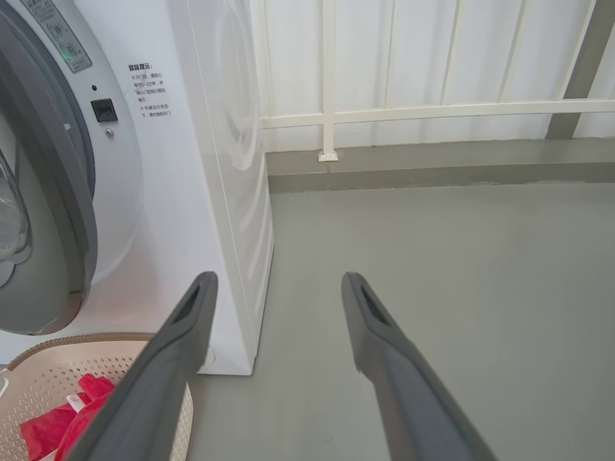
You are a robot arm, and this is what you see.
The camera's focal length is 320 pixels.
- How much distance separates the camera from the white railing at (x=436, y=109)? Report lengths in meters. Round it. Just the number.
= 1.07
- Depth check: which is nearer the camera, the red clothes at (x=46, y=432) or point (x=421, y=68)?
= red clothes at (x=46, y=432)
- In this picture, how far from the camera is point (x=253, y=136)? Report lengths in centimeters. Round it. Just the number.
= 55
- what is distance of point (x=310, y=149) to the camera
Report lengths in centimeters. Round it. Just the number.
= 118
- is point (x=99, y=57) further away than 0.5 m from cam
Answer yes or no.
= No.
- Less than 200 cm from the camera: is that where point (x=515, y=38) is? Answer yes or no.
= Yes.
